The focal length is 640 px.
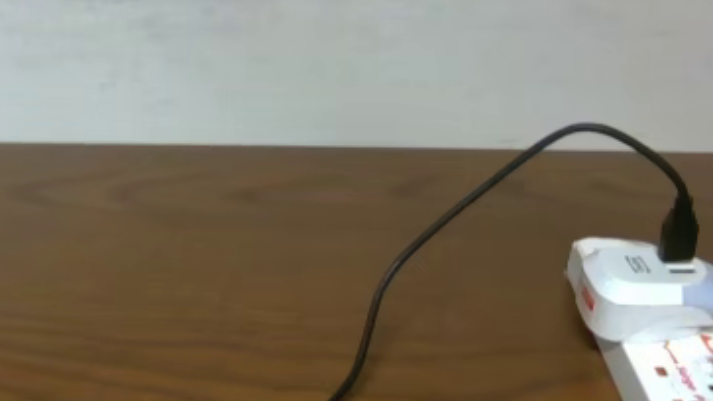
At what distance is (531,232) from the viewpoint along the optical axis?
1.552 feet

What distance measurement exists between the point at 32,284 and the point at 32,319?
0.041 metres

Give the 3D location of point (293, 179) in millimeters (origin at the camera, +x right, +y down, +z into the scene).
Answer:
(-55, -17, 559)

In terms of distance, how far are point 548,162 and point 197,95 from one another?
332 millimetres

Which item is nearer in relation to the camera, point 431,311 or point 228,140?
point 431,311

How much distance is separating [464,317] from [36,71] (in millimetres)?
471

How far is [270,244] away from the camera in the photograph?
46.1 centimetres

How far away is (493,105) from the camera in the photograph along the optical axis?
0.606m

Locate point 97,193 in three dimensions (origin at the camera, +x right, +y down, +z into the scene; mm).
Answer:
(-223, -6, 540)

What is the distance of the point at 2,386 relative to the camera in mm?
334

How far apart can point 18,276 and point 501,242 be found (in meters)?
0.341

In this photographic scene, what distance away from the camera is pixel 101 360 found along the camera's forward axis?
35.3 cm

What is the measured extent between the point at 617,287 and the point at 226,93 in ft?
1.332

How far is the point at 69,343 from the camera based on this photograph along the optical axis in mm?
366

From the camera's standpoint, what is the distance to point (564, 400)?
1.065 feet

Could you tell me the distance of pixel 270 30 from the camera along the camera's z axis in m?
0.581

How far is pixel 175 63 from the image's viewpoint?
1.956 feet

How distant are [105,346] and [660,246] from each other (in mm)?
315

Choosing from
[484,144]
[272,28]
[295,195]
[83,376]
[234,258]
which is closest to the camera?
[83,376]

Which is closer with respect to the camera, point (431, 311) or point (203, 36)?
point (431, 311)

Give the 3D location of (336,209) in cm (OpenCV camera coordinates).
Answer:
(-1.6, 0.8, 50.9)

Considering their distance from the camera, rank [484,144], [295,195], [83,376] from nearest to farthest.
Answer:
[83,376] → [295,195] → [484,144]

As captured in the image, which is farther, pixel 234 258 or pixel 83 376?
pixel 234 258
